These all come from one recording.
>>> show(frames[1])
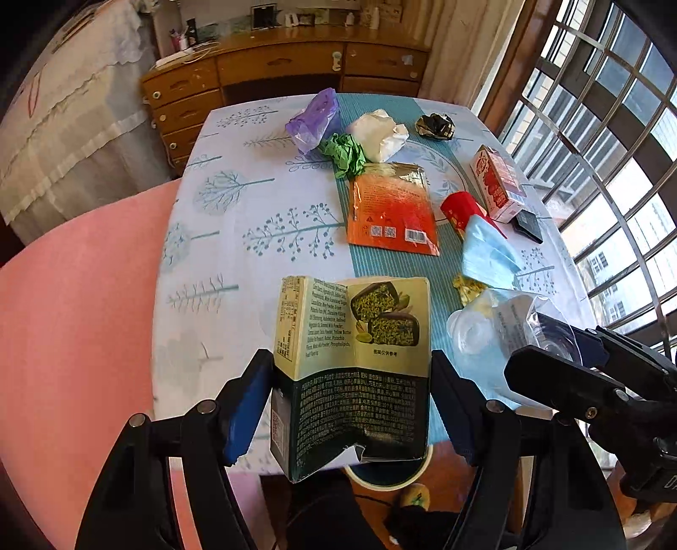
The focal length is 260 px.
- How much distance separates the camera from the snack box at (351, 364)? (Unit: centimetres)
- That's 11.9 cm.
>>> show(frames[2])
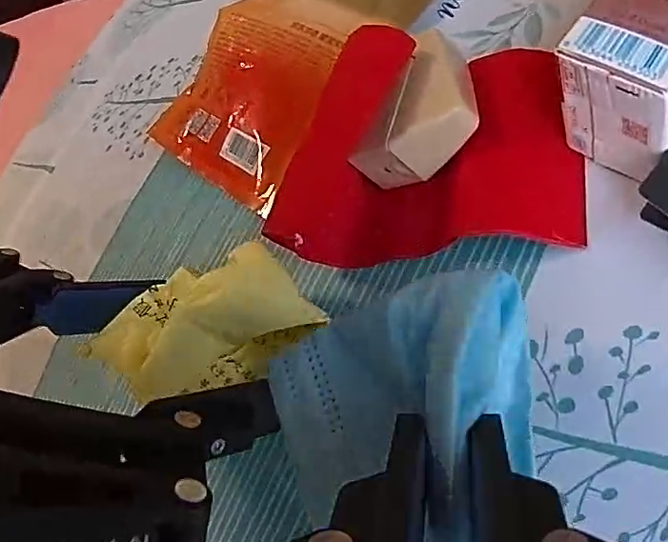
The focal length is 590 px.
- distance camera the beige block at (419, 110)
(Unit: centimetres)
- Maybe 20.0 cm.
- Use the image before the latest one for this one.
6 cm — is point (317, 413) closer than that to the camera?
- no
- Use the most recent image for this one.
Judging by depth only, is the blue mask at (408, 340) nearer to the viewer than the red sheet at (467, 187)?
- yes
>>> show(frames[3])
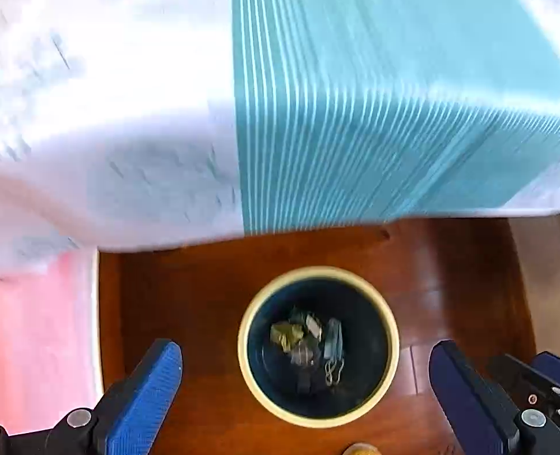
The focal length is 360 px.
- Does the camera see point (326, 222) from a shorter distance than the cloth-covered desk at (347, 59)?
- no
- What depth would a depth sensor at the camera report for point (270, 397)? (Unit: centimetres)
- Around 49.6 cm.
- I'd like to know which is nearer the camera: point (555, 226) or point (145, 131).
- Point (145, 131) sits closer.
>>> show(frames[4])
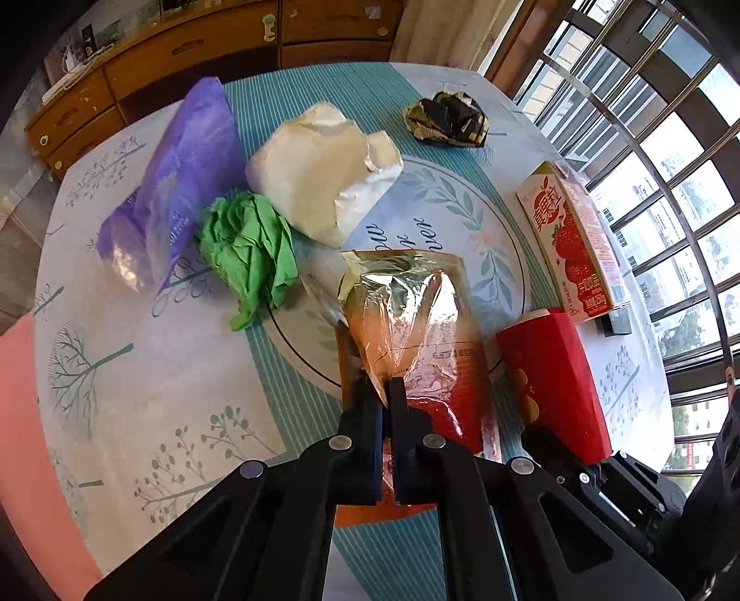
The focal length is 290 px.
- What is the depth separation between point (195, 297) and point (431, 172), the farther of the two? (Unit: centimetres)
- 6.3 cm, approximately.
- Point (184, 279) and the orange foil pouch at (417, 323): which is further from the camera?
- Point (184, 279), by depth.
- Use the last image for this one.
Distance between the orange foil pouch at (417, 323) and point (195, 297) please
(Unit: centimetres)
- That's roughly 13.7 cm.
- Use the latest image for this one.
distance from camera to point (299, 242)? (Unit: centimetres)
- It's about 16.7 cm away.
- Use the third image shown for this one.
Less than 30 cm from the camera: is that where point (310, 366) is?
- no
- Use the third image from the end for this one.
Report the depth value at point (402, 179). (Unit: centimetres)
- I'd estimate 21.2 cm.
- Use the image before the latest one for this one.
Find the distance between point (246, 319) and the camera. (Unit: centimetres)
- Looks like 51.2 cm.
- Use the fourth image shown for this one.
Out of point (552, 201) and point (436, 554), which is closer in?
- Closer: point (436, 554)
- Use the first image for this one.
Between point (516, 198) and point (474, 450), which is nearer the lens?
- point (474, 450)
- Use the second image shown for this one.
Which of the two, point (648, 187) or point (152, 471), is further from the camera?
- The farther one is point (648, 187).
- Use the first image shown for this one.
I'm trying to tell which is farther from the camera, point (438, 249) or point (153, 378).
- Point (438, 249).
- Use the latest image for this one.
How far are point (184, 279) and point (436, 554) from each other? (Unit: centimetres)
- Just about 24.2 cm.
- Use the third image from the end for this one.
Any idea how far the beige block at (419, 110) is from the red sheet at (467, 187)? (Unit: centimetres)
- Close to 3.2 cm.
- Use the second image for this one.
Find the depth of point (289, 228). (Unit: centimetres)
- Approximately 20.5 cm.
